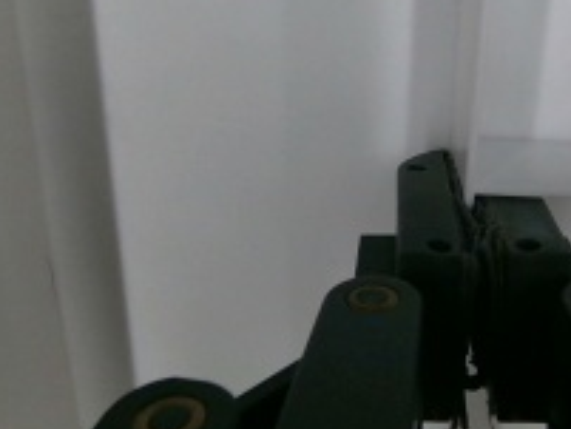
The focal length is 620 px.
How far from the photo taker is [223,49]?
0.554ft

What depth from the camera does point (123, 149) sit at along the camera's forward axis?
186 millimetres

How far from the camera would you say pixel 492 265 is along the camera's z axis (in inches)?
3.24

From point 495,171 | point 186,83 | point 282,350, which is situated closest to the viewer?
point 495,171

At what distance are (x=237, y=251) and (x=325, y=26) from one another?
0.07 m

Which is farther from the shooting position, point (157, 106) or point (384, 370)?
point (157, 106)

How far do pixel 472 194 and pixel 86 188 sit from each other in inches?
4.88

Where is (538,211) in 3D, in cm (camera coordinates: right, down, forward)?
(3.9, 0.0, 9.1)

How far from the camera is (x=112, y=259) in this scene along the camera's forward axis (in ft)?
0.65

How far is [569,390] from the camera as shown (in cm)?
7.1

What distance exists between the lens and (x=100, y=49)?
6.94 inches

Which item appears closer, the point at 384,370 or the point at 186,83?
the point at 384,370

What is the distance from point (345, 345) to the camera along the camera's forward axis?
66mm

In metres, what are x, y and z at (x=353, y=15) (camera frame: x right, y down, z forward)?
(0.018, -0.052, 0.157)

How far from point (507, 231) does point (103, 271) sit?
0.14m

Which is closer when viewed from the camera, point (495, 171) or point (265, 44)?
point (495, 171)

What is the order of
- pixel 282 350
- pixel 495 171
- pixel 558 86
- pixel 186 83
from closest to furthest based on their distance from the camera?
1. pixel 495 171
2. pixel 558 86
3. pixel 186 83
4. pixel 282 350

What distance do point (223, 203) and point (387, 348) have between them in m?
0.12

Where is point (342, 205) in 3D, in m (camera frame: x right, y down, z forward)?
(0.017, -0.002, 0.176)

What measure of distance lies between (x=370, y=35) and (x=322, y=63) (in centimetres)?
1.5

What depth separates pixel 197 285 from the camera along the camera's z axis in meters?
0.20

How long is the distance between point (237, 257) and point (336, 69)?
0.06 metres

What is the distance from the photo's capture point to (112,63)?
177 mm
